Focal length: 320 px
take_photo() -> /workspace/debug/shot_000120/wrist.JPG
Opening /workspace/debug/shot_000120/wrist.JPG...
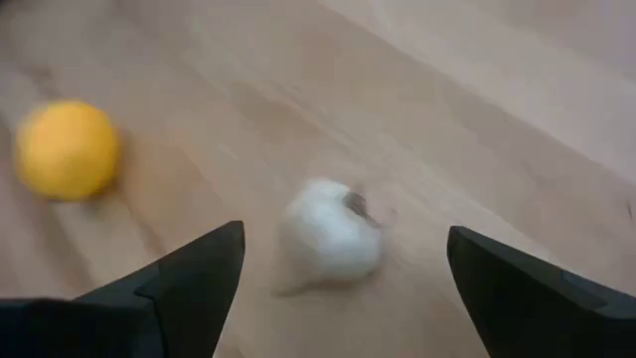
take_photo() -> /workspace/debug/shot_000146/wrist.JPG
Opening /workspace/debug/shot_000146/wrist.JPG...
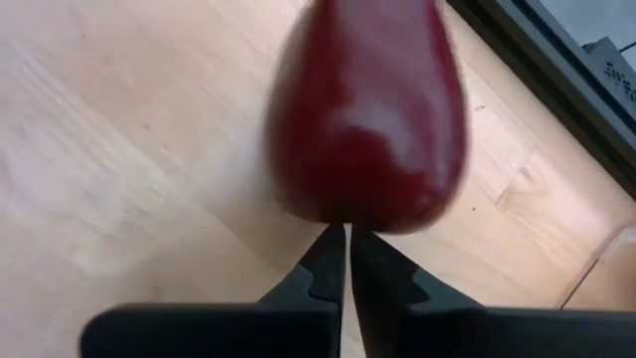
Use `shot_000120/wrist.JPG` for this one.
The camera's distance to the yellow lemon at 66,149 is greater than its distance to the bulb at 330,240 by 5.0 cm.
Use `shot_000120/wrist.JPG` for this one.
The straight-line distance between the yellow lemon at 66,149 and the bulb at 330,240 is 16.8 cm.
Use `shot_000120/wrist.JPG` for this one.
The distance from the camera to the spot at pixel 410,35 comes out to 19.6 cm.
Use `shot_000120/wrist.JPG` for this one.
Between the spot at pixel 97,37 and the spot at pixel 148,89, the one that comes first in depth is the spot at pixel 148,89.
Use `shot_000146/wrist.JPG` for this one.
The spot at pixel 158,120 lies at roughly 13.3 cm from the camera.
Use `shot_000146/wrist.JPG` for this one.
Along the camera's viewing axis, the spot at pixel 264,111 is 14.2 cm out.
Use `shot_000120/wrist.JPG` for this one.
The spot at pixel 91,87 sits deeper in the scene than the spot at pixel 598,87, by 10.5 cm.
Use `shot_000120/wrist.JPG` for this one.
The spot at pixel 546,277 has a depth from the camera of 7.0 cm.
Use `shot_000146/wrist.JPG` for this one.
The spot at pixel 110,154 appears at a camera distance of 12.8 cm.
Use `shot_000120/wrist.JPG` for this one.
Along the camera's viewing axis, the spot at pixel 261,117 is 20.7 cm out.
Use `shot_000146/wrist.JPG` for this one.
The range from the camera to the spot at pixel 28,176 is 12.1 cm.
